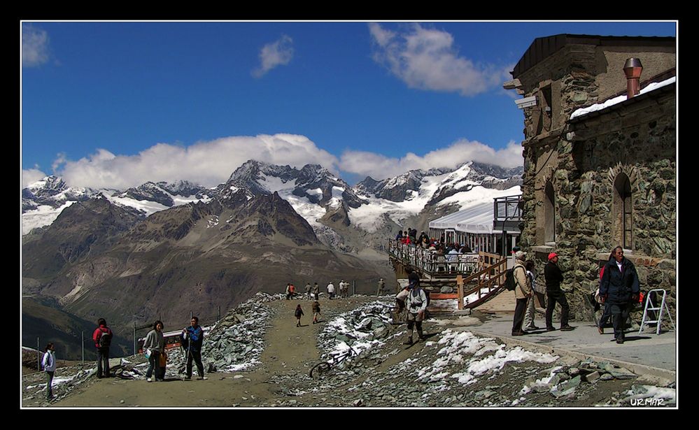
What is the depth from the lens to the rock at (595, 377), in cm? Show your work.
Edge pixels: (587, 382), (608, 373)
Real size parallel to the image plane ≈ 33.4 cm
Size in the image = √((608 - 587)² + (382 - 373)²) = 23 px
Focal length ≈ 630 px
Depth = focal length · real size / size in the image = 630 · 33.4 / 23 = 914.9 cm
